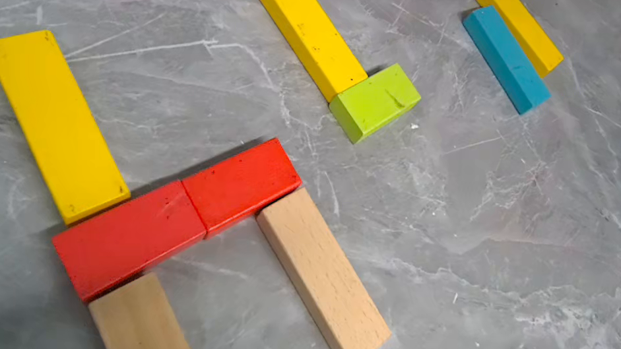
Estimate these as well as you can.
Q1. What's the physical length of the yellow stem bar? A rough figure will do. Tell me briefly.
A1. The longest measurement of the yellow stem bar is around 91 millimeters.

Q2. what depth is the yellow stem bar at
A rough figure will do. Tell me briefly.
A2. The depth of the yellow stem bar is 208 millimeters.

